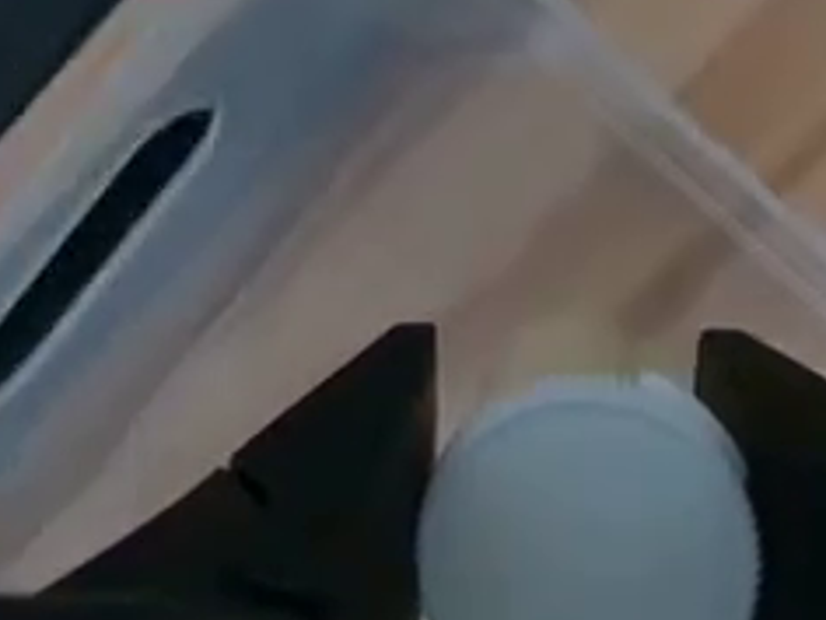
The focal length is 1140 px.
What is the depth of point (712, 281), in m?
0.181
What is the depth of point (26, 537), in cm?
20.8
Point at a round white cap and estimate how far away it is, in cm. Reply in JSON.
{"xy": [586, 555], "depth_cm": 7.7}
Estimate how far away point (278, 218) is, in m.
0.192
